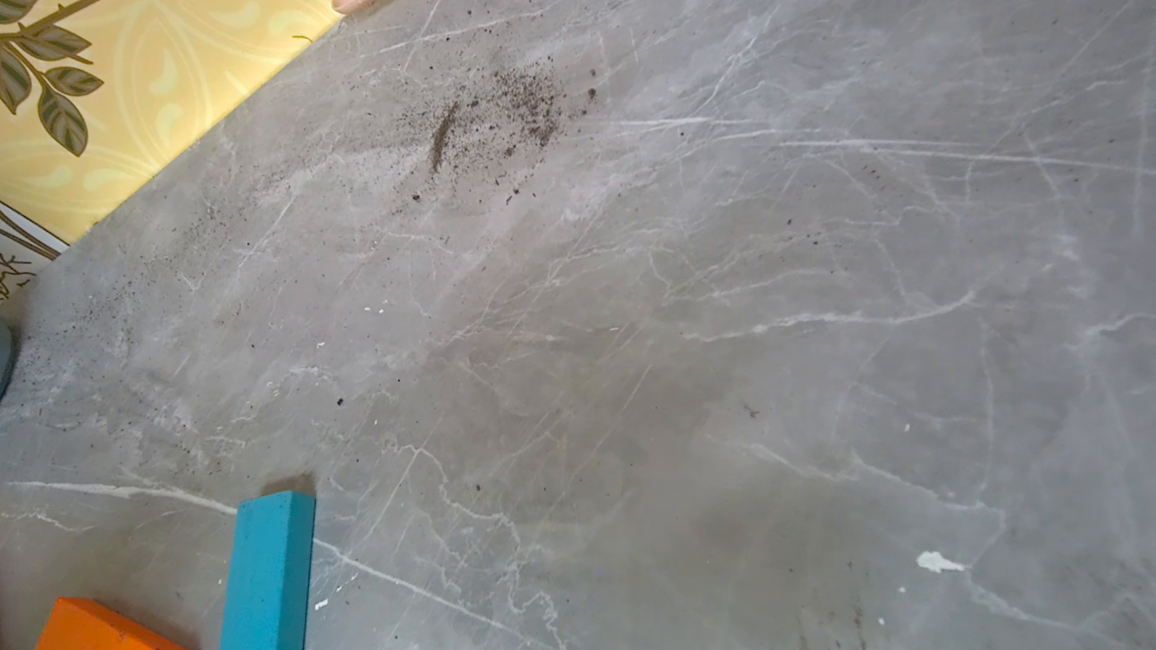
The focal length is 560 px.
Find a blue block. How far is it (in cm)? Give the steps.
Location: (261, 630)
Edge pixels: (223, 618), (305, 625)
Span in the image = sqrt((305 - 223)**2 + (625 - 618)**2) = 82 px
Actual span ~ 3.3 cm
Depth = focal length * actual span / span in the image = 560 * 3.3 / 82 = 22.5 cm
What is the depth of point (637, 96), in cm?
25.3
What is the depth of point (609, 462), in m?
0.197
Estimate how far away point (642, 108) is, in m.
0.248
